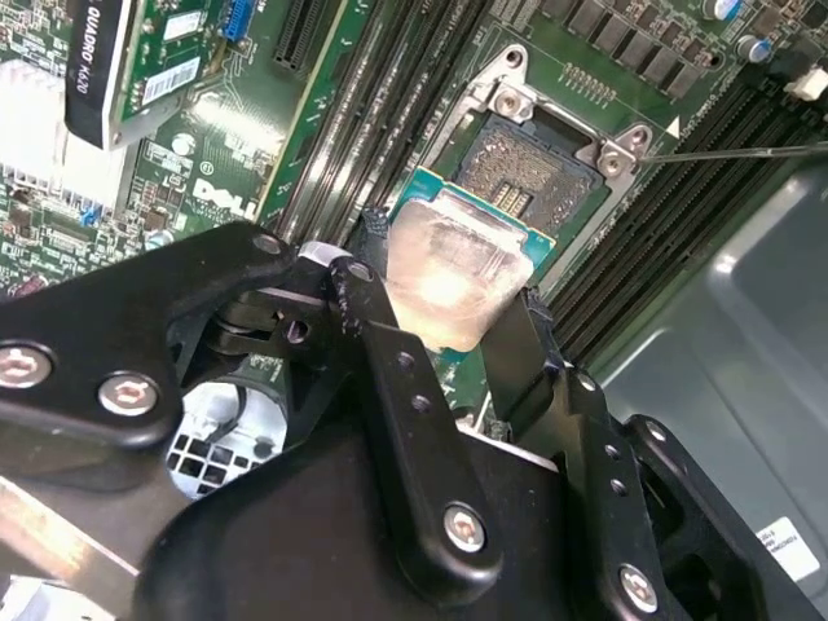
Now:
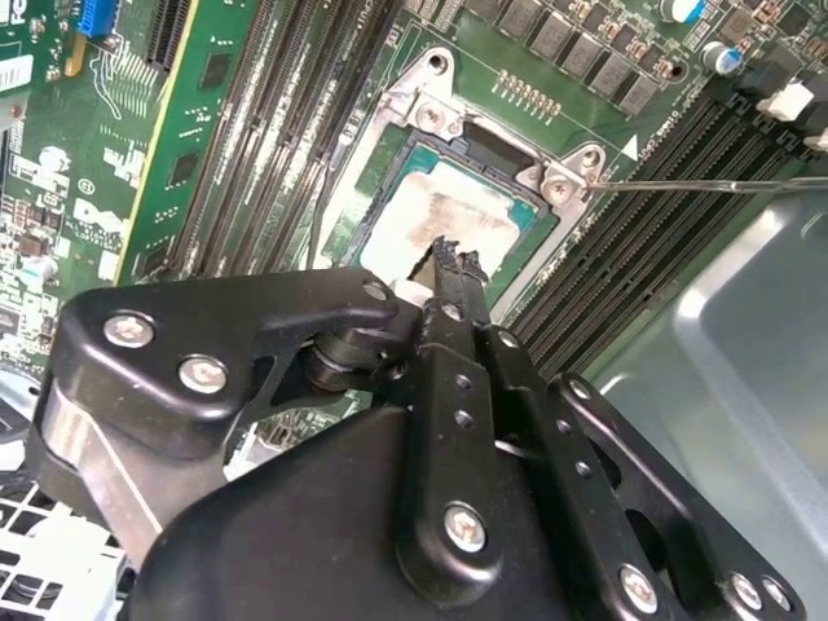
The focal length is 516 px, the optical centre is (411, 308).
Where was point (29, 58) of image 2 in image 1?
[197, 60]
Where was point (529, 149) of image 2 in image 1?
[589, 129]
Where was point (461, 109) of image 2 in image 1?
[533, 96]
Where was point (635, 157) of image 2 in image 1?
[677, 135]
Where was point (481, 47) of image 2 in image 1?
[551, 43]
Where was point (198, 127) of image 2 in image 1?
[317, 113]
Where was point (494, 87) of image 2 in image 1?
[560, 77]
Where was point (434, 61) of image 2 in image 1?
[510, 56]
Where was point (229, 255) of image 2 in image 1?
[324, 226]
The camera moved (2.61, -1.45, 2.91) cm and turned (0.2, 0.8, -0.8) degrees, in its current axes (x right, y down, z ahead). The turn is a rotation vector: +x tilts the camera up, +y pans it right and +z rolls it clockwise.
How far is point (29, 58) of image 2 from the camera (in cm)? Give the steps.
Same point in image 1: (197, 60)
Lens distortion: small
Corrected for the turn = (197, 60) rotated by (-0.2, -0.8, 0.8) degrees = (192, 58)
Shift in x = 192 - 29 = 163 px
Pixels from centre = 192 - 411 = -219 px
Depth = (focal length × move right - pixels from centre × move ahead) / shift = (516 × 2.61 - (-219) × 2.91) / 163 = (1346.76 - (-637.29)) / 163 = 1984.05 / 163 = 12.2 cm
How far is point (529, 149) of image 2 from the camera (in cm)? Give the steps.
Same point in image 1: (589, 129)
Lens distortion: small
Corrected for the turn = (589, 129) rotated by (-0.2, -0.8, 0.8) degrees = (583, 134)
Shift in x = 583 - 529 = 54 px
Pixels from centre = 583 - 411 = 172 px
Depth = (focal length × move right - pixels from centre × move ahead) / shift = (516 × 2.61 - 172 × 2.91) / 54 = (1346.76 - 500.52) / 54 = 846.24 / 54 = 15.7 cm
